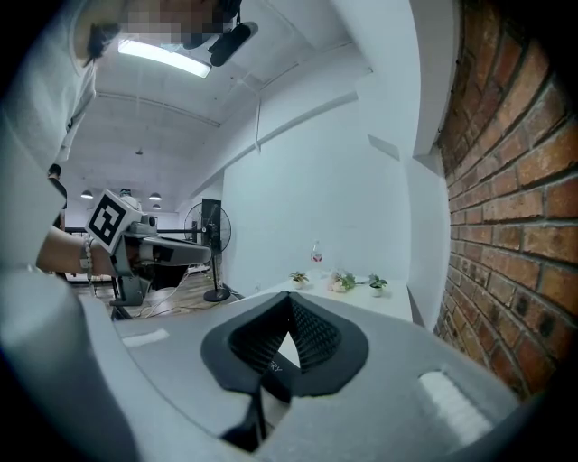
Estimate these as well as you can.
Input: Depth-wise, the spot at pixel (223, 160) or the spot at pixel (412, 224): which comes first? Tell me briefly.
Output: The spot at pixel (412, 224) is nearer the lens.
Input: Depth-wise, the spot at pixel (219, 160) or the spot at pixel (407, 164): which comes first? Tell me briefly.
Output: The spot at pixel (407, 164) is nearer the lens.
Input: Depth-wise, the spot at pixel (228, 250) or the spot at pixel (296, 207): which comes first? Tell me briefly.
Output: The spot at pixel (296, 207) is nearer the lens.
Input: What depth would a depth sensor at the camera report for the spot at pixel (185, 209)? Tell me briefly.
Output: It's 13.6 ft away.
Input: Distance, the spot at pixel (219, 160) to the spot at pixel (296, 207)? Tell me briefly.
Output: Estimated: 6.7 ft.
Input: Measure how far the spot at pixel (223, 160) and the spot at pixel (228, 250) are from each other. Tell me briefly.
Output: Roughly 5.2 ft in a straight line.
